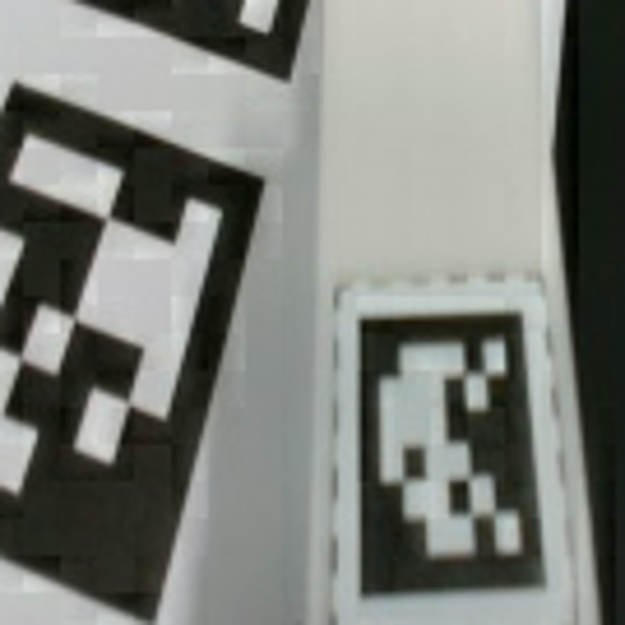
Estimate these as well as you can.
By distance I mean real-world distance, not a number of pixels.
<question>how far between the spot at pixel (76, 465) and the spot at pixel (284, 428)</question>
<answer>about 0.031 m</answer>
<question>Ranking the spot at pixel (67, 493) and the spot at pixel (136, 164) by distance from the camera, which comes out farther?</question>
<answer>the spot at pixel (136, 164)</answer>
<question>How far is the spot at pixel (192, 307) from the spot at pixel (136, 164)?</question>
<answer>about 0.021 m</answer>
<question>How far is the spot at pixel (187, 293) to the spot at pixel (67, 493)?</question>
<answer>about 0.026 m</answer>
